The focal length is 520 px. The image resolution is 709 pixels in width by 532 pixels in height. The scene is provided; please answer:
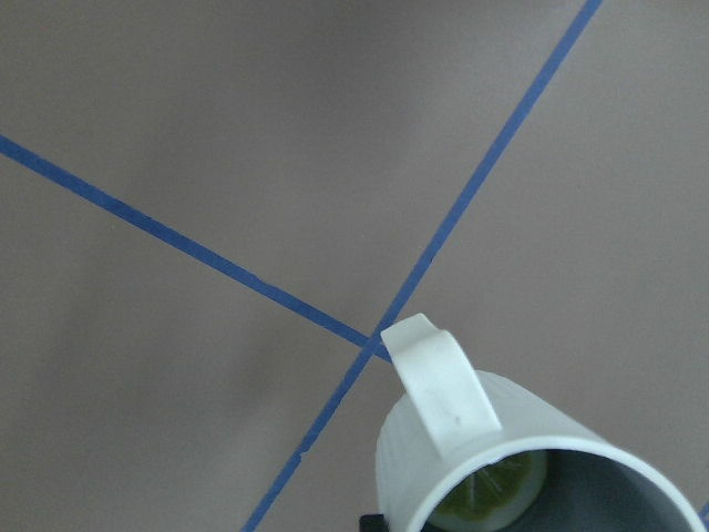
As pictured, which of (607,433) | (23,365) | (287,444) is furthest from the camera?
(607,433)

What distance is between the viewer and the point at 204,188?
34.0 cm

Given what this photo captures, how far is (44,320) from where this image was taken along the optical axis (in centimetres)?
34.1

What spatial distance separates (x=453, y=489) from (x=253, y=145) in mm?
246

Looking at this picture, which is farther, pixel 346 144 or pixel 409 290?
pixel 409 290

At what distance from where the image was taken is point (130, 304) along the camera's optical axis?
1.145 ft

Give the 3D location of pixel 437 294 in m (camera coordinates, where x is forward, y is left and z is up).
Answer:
(0.390, -0.062, -0.019)

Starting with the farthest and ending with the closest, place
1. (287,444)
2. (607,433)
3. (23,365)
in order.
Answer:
(607,433), (287,444), (23,365)

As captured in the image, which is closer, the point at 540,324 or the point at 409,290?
the point at 409,290

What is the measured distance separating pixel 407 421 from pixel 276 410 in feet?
0.79

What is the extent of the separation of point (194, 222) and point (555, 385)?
1.036 ft

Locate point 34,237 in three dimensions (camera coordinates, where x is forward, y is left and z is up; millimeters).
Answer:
(328, 204, 20)

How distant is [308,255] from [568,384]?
24.8 cm

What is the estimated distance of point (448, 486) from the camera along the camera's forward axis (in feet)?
0.43

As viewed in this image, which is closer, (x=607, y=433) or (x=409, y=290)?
(x=409, y=290)

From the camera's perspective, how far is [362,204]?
0.36m

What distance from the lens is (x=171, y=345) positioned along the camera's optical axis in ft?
1.18

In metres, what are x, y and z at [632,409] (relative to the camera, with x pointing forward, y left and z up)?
(0.453, -0.244, -0.124)

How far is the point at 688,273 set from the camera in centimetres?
42.9

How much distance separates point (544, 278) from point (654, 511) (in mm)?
270

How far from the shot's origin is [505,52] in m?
0.35

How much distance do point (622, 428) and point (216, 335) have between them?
0.36 m

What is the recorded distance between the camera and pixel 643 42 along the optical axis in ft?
1.22
